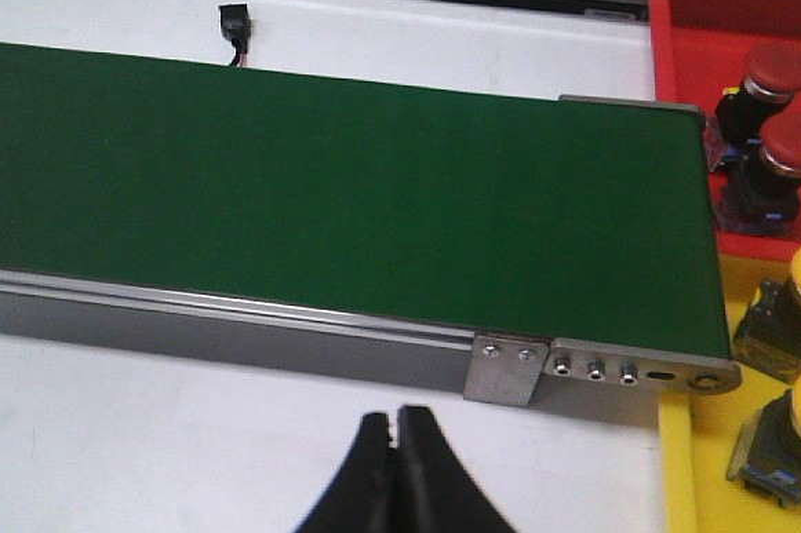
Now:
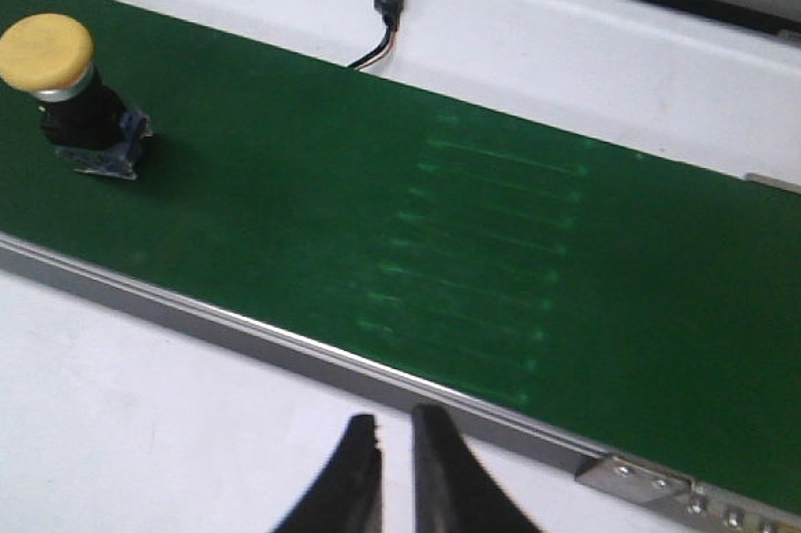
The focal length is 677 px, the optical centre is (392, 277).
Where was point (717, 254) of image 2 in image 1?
[543, 158]
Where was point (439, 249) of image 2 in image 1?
[292, 193]
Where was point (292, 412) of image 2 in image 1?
[179, 392]
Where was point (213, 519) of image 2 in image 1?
[104, 509]
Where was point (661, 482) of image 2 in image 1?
[525, 352]
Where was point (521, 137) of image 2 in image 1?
[357, 93]
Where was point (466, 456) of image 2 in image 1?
on the gripper
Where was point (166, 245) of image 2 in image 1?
[20, 230]
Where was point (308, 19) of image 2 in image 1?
[162, 54]
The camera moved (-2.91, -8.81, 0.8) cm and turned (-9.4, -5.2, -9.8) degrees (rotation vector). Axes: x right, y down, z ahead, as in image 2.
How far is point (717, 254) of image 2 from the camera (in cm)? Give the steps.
In image 1: (543, 158)
Lens distortion: small
With the camera's turn undone = (543, 158) rotated by (9.4, 5.2, 9.8) degrees = (646, 70)
Parallax in y = 70 - 254 = -184 px
Pixels from centre = 70 - 277 = -207 px
Depth = (focal length * move down - pixels from centre * move ahead) / parallax = (677 * (-8.81) - (-207) * 0.8) / (-184) = (-5964.37 - (-165.6)) / (-184) = -5798.77 / (-184) = 31.5 cm
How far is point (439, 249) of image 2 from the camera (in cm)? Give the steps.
In image 1: (292, 193)
Lens distortion: small
With the camera's turn undone = (292, 193) rotated by (9.4, 5.2, 9.8) degrees = (377, 67)
Parallax in y = 67 - 249 = -182 px
Pixels from centre = 67 - 277 = -210 px
Depth = (focal length * move down - pixels from centre * move ahead) / parallax = (677 * (-8.81) - (-210) * 0.8) / (-182) = (-5964.37 - (-168)) / (-182) = -5796.37 / (-182) = 31.8 cm
